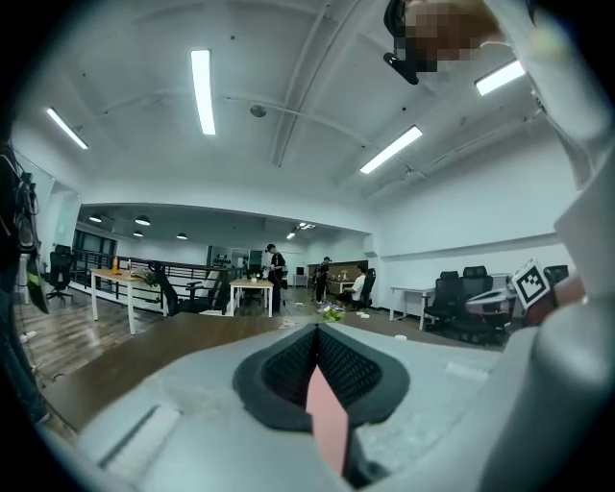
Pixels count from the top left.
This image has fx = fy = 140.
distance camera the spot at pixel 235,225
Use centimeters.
456.5 centimeters

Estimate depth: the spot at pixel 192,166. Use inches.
86.2 inches

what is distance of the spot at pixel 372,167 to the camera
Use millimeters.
2043 millimeters

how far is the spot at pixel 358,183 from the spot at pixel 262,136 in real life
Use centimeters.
229.9 centimeters

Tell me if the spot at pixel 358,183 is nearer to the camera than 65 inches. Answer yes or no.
no

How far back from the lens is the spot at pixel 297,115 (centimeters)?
169.0 centimeters

